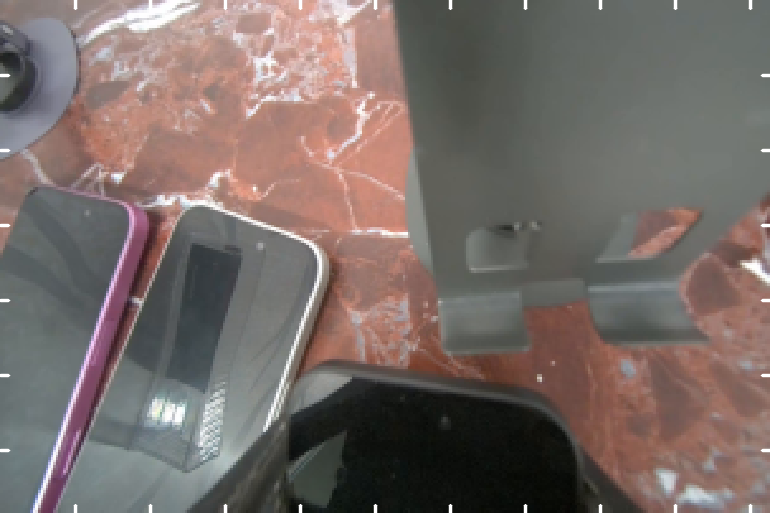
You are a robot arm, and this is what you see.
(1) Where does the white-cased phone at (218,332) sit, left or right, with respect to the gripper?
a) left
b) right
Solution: a
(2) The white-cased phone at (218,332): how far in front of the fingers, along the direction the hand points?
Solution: 27 mm
